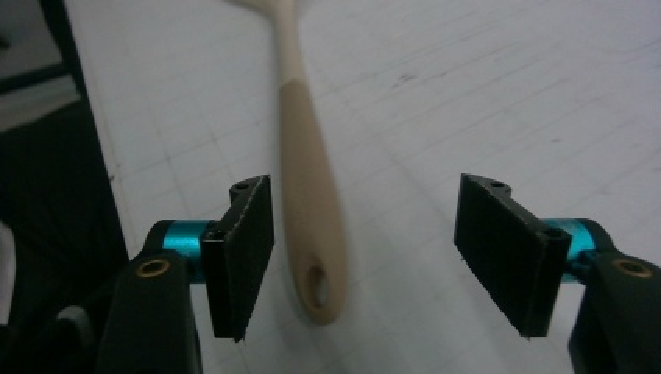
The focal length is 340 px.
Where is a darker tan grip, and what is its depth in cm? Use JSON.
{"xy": [311, 203], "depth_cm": 14.5}
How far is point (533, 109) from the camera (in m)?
0.178
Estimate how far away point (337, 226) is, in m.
0.142
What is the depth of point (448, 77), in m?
0.194
